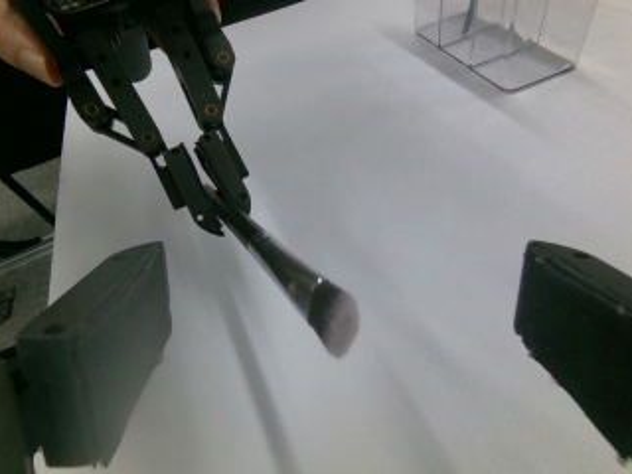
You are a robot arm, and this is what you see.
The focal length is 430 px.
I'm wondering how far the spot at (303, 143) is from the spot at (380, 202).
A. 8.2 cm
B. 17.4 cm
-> A.
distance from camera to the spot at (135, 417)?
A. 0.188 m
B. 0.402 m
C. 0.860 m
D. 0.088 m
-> A.
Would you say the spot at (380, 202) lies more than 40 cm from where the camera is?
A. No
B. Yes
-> A.
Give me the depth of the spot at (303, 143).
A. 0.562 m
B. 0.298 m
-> B.
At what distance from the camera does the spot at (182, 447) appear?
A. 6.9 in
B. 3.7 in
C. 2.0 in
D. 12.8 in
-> A.
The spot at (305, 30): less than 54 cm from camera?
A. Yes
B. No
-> A.
